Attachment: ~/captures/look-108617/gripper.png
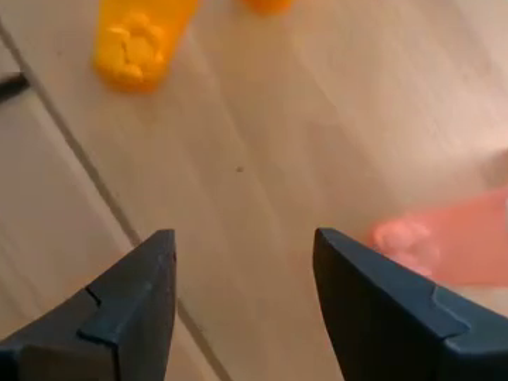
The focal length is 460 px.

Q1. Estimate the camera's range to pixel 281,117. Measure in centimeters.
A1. 14.9 cm

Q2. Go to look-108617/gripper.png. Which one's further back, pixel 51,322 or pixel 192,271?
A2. pixel 192,271

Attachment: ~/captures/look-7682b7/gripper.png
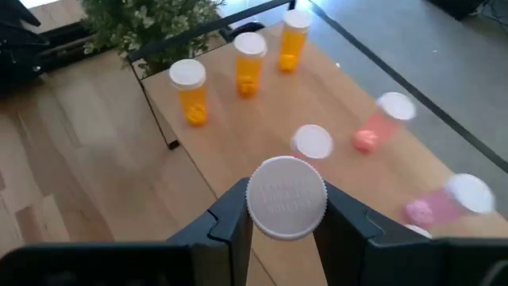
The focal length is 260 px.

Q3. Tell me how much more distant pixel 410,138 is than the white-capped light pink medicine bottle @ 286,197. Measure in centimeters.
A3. 17.7 cm

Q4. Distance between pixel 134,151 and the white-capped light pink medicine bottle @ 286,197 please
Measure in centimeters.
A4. 36.0 cm

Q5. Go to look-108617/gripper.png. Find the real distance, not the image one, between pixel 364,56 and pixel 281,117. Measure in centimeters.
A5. 4.4 cm

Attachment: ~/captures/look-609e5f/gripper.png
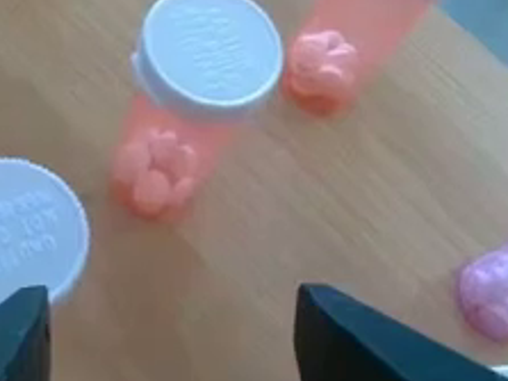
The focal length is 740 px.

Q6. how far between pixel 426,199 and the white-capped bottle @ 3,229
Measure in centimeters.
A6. 13.3 cm

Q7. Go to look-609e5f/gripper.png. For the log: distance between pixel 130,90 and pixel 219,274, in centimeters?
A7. 5.5 cm

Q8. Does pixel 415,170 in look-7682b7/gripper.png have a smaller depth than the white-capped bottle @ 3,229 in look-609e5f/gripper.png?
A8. no

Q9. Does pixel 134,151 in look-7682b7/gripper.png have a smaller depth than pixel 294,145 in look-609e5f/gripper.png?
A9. no

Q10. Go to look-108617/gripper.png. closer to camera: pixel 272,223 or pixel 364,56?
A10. pixel 272,223

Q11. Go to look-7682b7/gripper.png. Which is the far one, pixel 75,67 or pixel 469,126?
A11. pixel 469,126

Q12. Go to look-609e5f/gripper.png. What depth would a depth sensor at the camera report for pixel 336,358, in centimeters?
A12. 9.4 cm

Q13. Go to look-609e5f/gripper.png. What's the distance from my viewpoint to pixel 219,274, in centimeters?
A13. 18.5 cm

